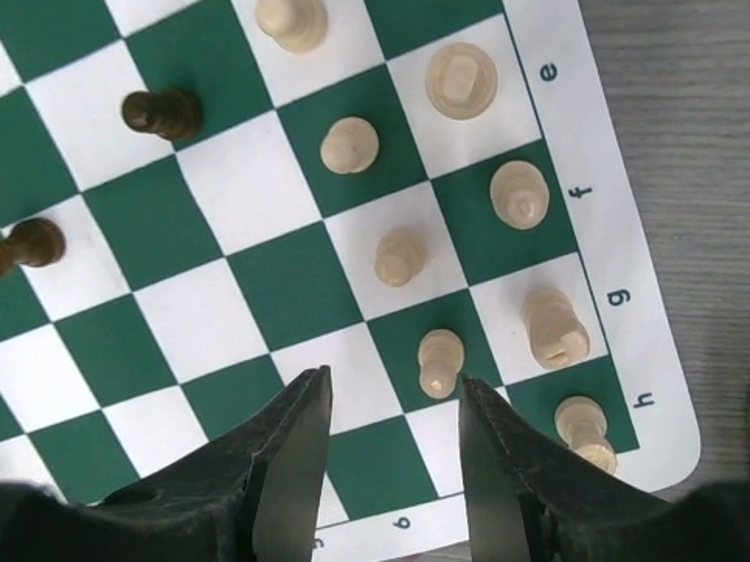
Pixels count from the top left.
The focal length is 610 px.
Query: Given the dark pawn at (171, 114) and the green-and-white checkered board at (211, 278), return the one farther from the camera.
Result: The green-and-white checkered board
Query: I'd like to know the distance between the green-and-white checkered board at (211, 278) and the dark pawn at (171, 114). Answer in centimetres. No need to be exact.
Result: ~6 centimetres
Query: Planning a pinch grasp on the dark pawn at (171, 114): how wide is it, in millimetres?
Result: ~13 millimetres
